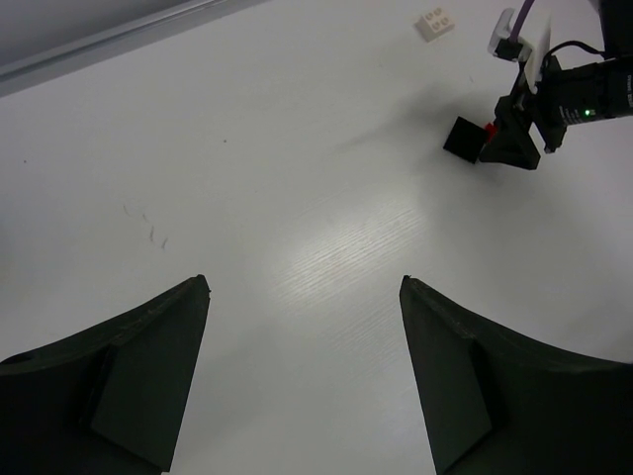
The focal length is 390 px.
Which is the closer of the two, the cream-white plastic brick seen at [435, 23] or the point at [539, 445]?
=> The closer one is the point at [539, 445].
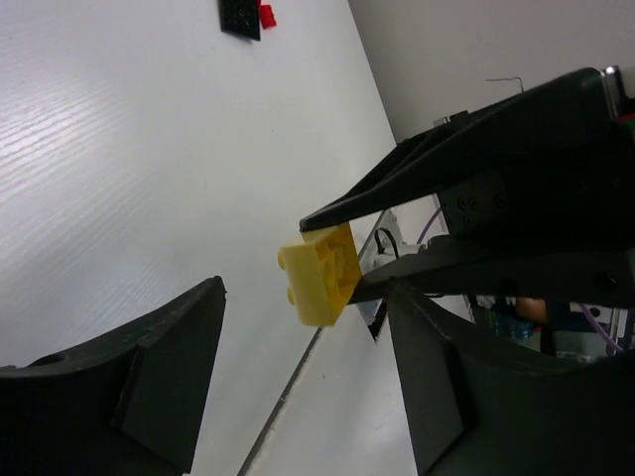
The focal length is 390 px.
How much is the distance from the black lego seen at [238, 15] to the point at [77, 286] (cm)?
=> It comes to 32.0cm.
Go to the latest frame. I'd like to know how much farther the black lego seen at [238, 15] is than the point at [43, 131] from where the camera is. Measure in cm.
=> About 15.3cm.
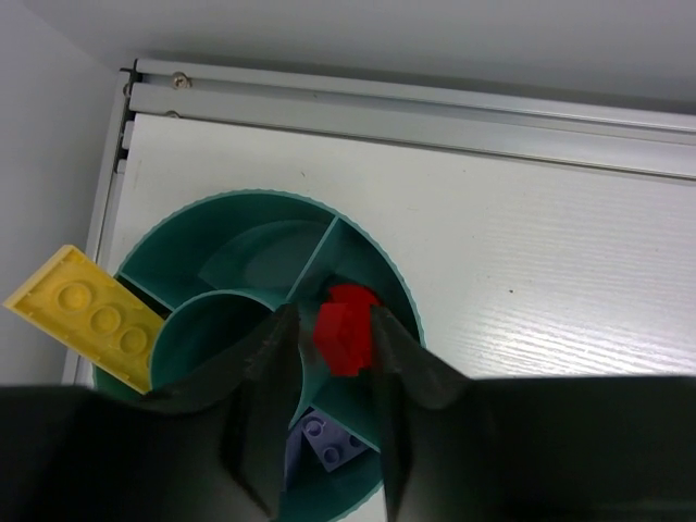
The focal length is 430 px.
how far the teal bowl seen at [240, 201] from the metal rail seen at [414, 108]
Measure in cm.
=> Looks like 15.2cm.
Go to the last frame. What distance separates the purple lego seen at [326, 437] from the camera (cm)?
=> 22.1cm.
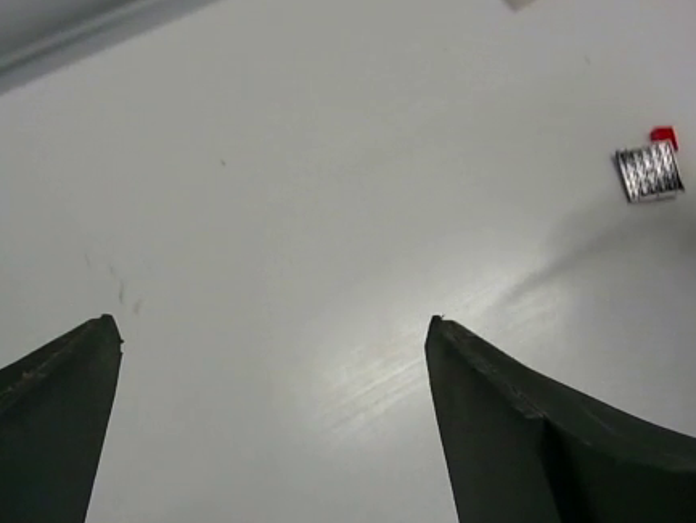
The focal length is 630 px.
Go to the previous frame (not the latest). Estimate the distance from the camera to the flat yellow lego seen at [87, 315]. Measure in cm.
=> The depth is 17.8cm.
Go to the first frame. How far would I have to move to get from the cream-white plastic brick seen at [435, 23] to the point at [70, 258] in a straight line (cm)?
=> Somewhere around 54.8cm.
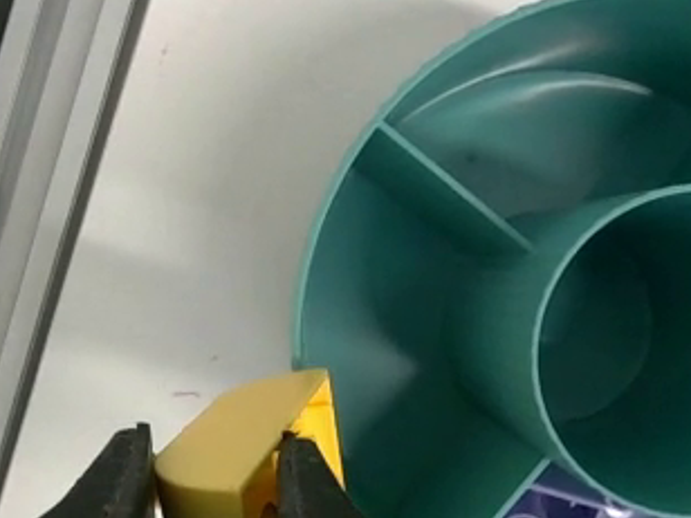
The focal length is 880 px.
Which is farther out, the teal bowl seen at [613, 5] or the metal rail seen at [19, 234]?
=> Probably the metal rail.
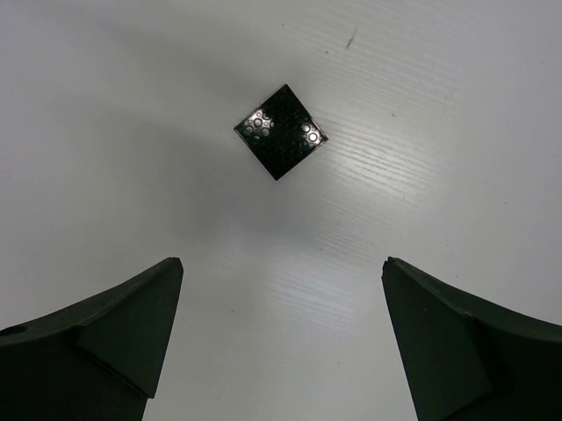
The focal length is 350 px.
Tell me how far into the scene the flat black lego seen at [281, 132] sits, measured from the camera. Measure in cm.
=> Somewhere near 24.4cm.
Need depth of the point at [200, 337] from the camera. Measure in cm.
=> Approximately 29.1cm.
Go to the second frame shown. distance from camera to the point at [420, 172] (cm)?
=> Roughly 15.6cm from the viewpoint.
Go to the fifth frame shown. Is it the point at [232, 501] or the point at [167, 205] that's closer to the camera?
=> It's the point at [232, 501].
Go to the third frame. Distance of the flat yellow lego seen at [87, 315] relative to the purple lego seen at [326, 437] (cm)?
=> About 12.7cm apart.
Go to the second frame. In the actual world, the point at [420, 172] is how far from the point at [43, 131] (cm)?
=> Roughly 25.7cm in a straight line.
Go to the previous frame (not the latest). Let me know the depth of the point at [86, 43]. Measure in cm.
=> Depth: 30.2cm.
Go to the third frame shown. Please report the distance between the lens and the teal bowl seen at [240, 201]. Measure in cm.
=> 19.8cm.
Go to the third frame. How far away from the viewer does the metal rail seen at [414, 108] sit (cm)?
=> 29.0cm.
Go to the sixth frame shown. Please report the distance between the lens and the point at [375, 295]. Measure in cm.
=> 28.1cm or so.
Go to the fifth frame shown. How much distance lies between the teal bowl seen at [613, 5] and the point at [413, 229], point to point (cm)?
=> Estimated: 8.6cm.
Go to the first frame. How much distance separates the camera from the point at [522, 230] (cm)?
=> Depth: 51.7cm.
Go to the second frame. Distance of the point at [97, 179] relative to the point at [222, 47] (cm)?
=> Close to 20.2cm.
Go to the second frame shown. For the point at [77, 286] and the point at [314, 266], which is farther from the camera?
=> I'd go with the point at [77, 286].
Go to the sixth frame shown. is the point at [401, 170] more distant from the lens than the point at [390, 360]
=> No.
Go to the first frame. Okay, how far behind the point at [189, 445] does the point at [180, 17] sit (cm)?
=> It's 9.9cm deeper.
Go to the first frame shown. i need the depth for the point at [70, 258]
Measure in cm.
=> Around 41.1cm.
